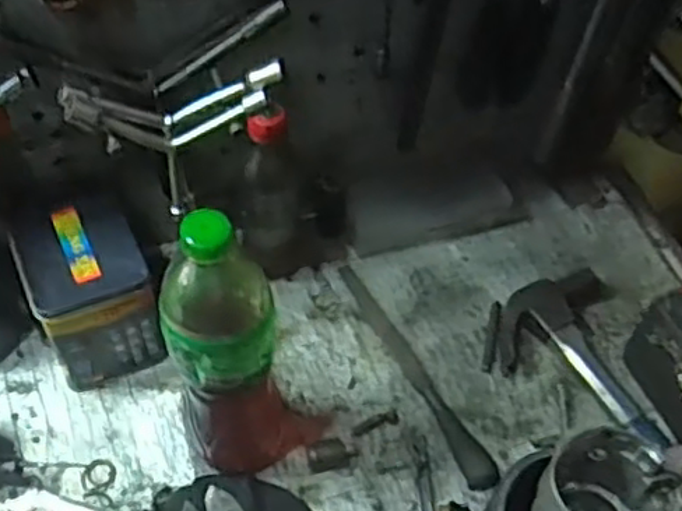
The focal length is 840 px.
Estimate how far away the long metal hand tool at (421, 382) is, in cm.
75.2
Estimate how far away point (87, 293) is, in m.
0.68
